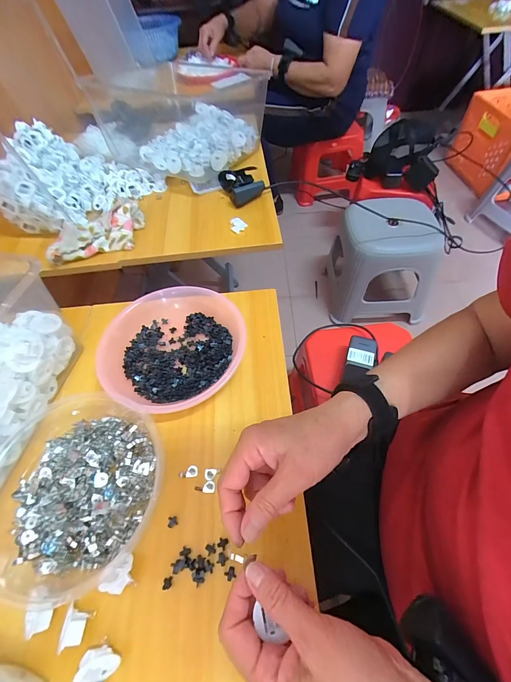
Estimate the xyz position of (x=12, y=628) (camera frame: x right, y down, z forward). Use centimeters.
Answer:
(-21.8, 25.8, 27.2)

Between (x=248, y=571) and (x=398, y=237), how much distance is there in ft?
2.882

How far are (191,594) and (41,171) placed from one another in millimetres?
730

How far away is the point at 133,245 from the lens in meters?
0.560

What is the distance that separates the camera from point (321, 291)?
1.140 m

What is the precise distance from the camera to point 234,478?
244mm

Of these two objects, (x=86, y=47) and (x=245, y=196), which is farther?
(x=86, y=47)

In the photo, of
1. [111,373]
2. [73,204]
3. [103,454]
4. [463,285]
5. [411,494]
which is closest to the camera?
[411,494]

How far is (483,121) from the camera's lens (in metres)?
1.406

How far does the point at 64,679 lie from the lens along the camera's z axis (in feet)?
0.822

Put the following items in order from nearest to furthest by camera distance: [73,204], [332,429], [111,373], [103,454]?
[332,429] < [103,454] < [111,373] < [73,204]

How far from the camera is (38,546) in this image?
0.963 ft

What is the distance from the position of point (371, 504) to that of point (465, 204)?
1622mm

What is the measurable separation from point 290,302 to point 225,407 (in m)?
0.808

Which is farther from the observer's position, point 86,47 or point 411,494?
point 86,47

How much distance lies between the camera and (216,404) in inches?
14.79

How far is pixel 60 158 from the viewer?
0.645m

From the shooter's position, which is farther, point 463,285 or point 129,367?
point 463,285

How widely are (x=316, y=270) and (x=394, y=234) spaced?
15.41 inches

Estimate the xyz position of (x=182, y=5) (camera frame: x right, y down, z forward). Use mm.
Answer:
(-280, -1284, 1161)

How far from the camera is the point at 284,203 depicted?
1394 millimetres

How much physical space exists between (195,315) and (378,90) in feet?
5.168

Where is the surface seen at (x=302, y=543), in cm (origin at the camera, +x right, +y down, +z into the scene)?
(4.5, 19.4, 29.2)
